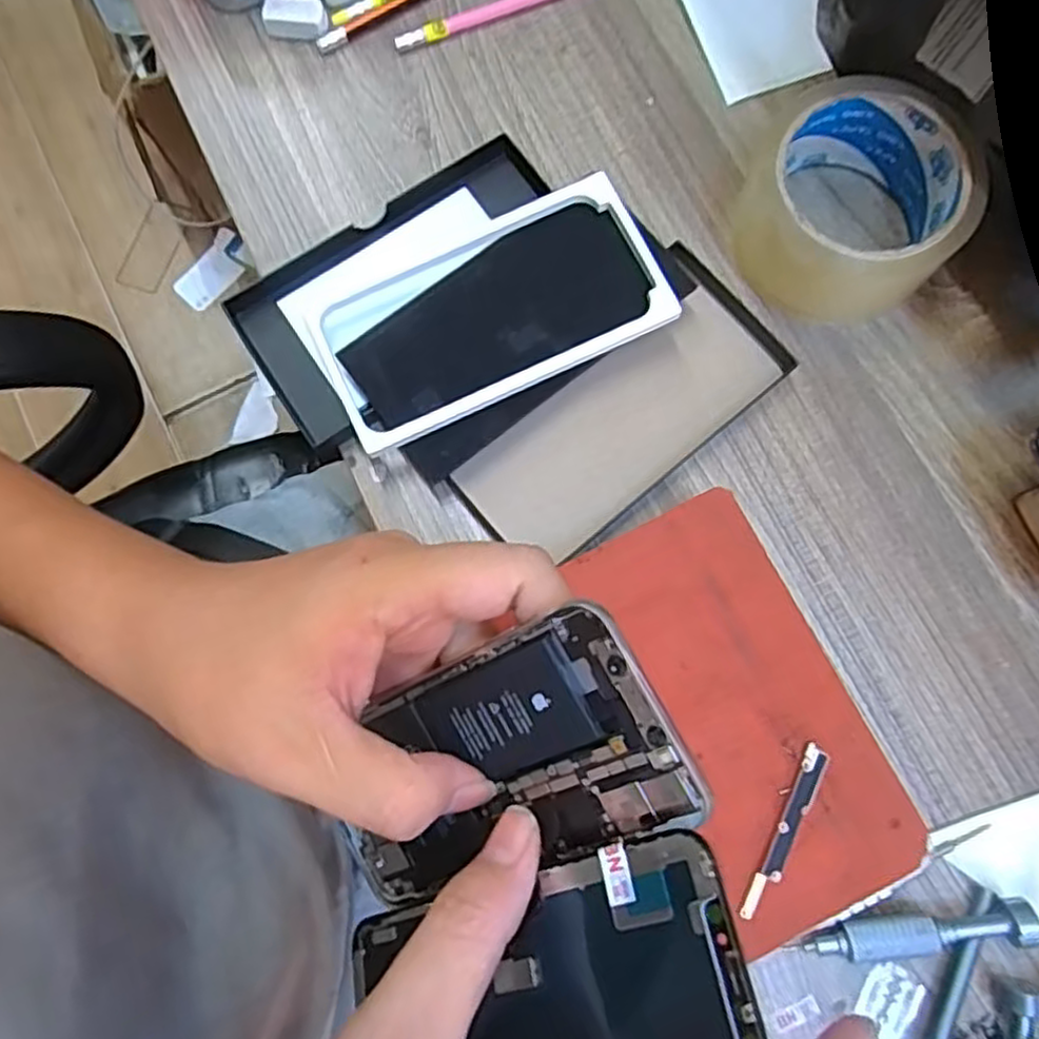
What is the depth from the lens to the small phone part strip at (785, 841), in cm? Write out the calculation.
Edge pixels: (819, 746), (748, 921)
Actual size across the line of sight ≈ 7.1 cm
Size in pixels = √((819 - 748)² + (921 - 746)²) = 189 px
Focal length ≈ 740 px
Distance = focal length × actual size / size in pixels = 740 × 7.1 / 189 = 27.8 cm
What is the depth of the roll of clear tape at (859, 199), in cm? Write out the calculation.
Edge pixels: (735, 199), (988, 199)
Actual size across the line of sight ≈ 11.6 cm
Size in pixels = 988 - 735 = 253 px
Distance = focal length × actual size / size in pixels = 740 × 11.6 / 253 = 33.9 cm
